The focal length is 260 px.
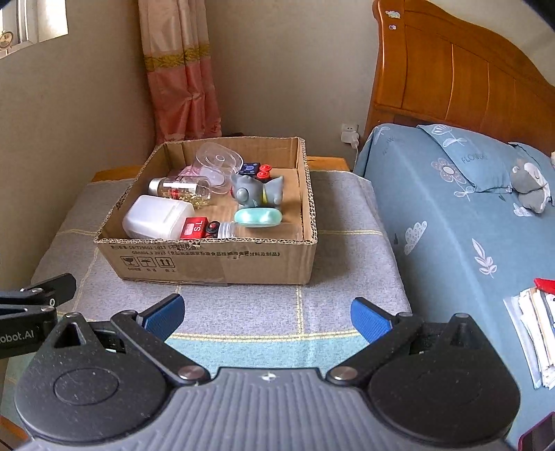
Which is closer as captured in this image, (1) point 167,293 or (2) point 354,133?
(1) point 167,293

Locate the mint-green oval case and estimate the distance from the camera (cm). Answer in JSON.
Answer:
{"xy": [257, 217], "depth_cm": 30.3}

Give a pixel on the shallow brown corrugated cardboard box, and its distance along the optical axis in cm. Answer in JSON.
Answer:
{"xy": [215, 260], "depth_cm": 26.5}

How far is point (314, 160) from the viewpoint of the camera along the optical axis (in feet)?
1.634

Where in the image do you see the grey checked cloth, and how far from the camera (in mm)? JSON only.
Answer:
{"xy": [243, 305], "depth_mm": 287}

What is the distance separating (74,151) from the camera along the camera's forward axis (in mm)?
453

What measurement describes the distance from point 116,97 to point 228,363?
0.768m

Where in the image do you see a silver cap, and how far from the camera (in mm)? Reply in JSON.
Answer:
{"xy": [154, 186], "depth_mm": 354}

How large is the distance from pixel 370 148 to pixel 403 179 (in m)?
0.322

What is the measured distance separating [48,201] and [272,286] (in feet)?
1.596

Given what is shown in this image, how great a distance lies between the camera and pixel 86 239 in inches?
13.72

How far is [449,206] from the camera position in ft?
1.924

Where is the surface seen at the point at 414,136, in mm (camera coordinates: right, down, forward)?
(587, -408, 861)

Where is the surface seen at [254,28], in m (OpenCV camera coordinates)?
(-0.060, -0.882, 0.821)

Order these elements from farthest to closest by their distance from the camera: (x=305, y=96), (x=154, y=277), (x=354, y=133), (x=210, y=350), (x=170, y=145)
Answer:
(x=354, y=133), (x=305, y=96), (x=170, y=145), (x=154, y=277), (x=210, y=350)

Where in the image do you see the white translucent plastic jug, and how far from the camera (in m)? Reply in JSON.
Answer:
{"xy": [156, 217], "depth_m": 0.303}

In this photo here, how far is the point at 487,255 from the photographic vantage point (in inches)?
18.28

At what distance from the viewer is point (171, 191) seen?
0.352 meters

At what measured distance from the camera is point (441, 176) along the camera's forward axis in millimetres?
684

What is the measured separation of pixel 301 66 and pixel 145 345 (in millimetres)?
1200

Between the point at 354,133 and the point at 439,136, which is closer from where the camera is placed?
the point at 439,136

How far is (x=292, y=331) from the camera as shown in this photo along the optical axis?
10.50 inches
